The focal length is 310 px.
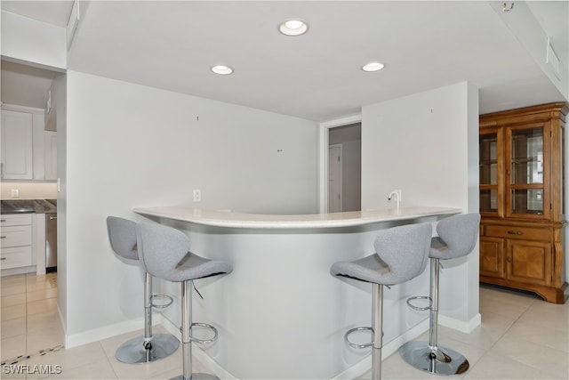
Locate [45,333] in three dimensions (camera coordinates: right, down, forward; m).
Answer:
(-2.04, 1.22, 2.67)

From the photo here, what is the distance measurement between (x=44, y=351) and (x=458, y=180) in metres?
3.65

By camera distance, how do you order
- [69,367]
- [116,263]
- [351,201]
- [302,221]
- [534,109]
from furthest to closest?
[351,201] > [534,109] > [116,263] > [69,367] > [302,221]

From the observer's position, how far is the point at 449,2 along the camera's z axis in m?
1.54

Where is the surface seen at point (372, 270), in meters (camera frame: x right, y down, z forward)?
(0.48, 0.44, 1.71)

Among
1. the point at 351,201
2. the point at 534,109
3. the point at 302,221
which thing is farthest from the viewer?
the point at 351,201

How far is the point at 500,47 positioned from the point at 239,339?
254 centimetres

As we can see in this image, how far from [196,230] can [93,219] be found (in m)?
0.93

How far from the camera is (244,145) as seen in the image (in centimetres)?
355

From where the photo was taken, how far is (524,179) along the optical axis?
11.8ft

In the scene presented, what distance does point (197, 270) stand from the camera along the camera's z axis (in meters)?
1.77

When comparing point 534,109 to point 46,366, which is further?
point 534,109

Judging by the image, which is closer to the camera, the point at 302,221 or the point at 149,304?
the point at 302,221

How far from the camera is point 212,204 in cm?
327

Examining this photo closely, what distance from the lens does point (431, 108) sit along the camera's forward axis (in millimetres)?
2951

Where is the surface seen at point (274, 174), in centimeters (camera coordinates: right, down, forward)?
(-13, -19, 388)

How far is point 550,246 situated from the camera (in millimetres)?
3391

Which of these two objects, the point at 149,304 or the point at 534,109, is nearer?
the point at 149,304

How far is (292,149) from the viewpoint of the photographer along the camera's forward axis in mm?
4082

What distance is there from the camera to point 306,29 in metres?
1.79

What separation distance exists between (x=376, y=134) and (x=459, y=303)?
1.82 metres

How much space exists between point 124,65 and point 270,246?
1753mm

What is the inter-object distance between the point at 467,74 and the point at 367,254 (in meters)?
1.67
